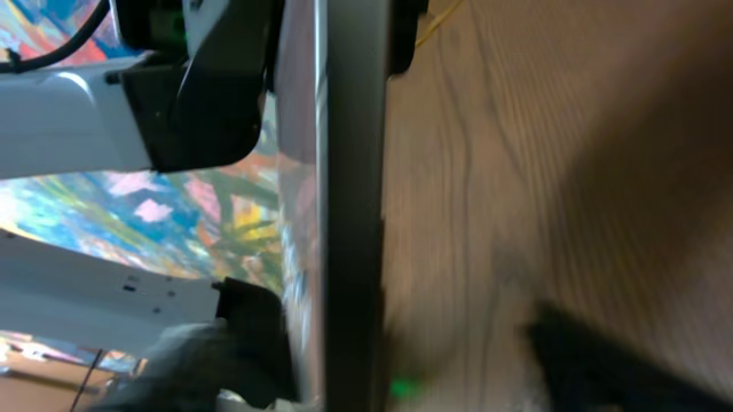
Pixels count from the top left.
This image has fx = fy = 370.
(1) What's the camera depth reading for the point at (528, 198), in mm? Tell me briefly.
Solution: 312 millimeters from the camera.
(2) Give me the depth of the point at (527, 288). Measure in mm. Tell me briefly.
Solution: Maybe 274 millimeters.
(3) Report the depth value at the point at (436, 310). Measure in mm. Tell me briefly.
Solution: Its depth is about 344 millimeters.
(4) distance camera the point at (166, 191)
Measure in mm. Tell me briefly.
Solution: I'd say 1119 millimeters.
